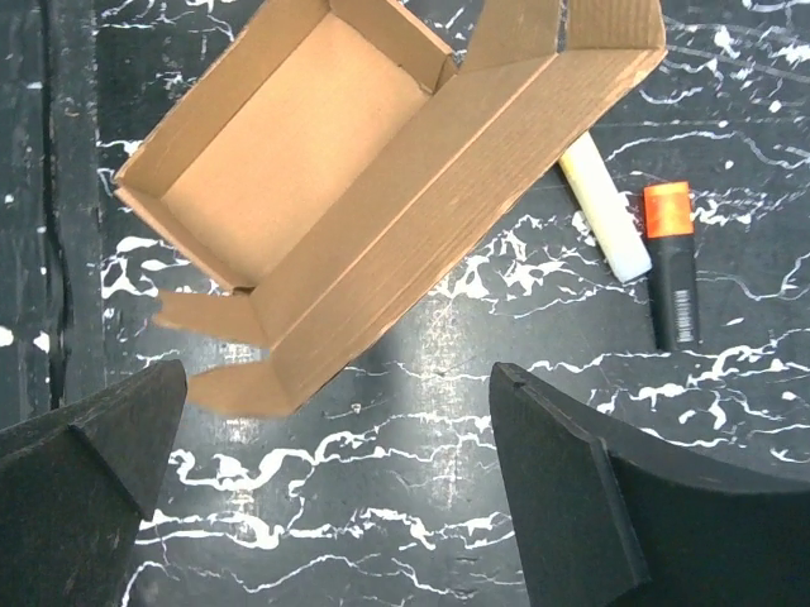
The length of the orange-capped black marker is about 10.4 cm.
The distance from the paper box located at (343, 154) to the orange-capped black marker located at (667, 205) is 20.6 cm.
